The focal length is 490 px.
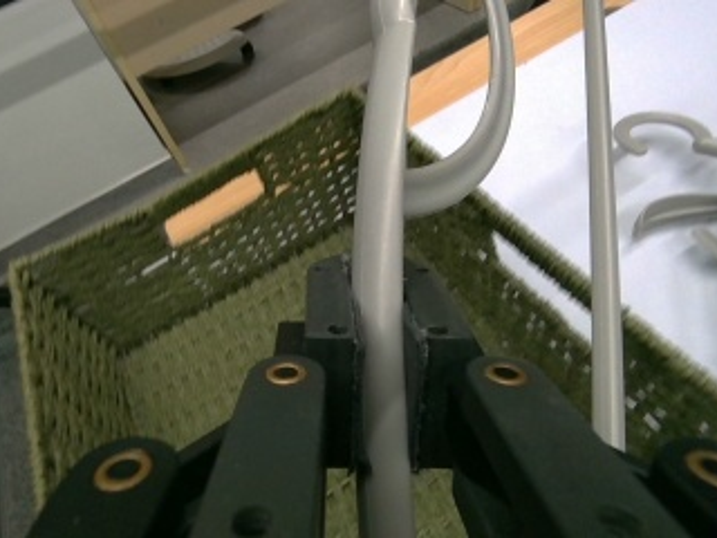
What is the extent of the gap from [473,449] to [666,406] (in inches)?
7.27

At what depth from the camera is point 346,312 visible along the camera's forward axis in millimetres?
87

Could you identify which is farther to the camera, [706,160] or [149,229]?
[706,160]

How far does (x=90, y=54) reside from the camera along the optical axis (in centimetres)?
114.8

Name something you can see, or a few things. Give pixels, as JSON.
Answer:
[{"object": "wooden grip", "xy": [213, 207]}]

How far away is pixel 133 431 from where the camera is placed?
0.327 m

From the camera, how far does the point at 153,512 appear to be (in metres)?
0.052

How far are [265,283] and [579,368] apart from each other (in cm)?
23.2

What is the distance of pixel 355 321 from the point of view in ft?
0.295

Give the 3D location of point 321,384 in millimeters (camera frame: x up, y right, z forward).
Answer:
(-17, -6, 72)

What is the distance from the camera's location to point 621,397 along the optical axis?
0.615 feet

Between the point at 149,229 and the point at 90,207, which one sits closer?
the point at 149,229

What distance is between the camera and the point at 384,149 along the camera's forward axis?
0.097m

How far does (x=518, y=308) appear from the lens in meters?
0.292

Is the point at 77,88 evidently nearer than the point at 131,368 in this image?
No

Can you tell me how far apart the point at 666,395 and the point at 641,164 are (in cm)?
25.5

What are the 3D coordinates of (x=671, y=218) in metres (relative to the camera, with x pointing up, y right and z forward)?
(0.036, 0.221, 0.363)

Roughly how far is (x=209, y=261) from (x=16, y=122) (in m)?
1.124
